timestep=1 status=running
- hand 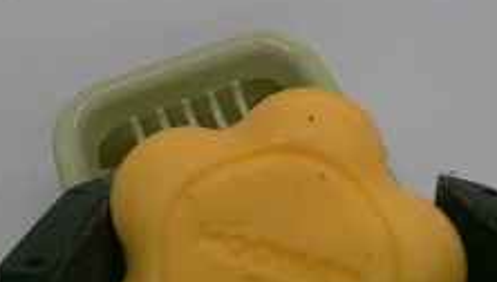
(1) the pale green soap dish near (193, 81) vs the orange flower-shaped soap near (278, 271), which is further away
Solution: The pale green soap dish.
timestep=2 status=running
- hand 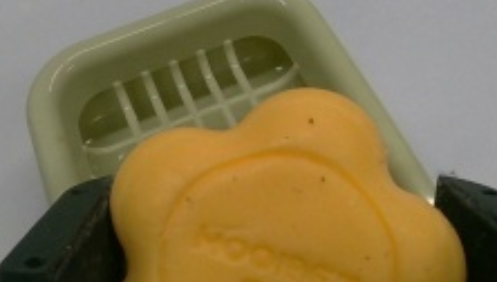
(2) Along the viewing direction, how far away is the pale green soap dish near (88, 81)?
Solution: 13.6 centimeters.
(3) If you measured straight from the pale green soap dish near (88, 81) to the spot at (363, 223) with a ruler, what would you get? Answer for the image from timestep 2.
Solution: 9.4 centimeters.
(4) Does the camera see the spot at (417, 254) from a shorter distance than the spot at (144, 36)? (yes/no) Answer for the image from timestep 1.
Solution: Yes.
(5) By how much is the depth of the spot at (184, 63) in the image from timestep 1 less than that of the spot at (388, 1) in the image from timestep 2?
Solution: 2.9 centimeters.
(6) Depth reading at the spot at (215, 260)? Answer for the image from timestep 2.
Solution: 7.1 centimeters.
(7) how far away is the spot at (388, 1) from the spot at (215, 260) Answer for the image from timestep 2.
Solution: 14.1 centimeters.
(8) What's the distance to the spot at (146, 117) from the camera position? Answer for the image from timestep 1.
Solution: 15.6 centimeters.
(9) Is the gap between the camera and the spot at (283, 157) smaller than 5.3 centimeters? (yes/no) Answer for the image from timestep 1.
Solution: No.
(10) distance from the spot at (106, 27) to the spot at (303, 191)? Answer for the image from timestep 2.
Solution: 13.0 centimeters.
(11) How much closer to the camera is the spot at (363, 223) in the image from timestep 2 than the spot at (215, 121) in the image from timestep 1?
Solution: 8.9 centimeters.
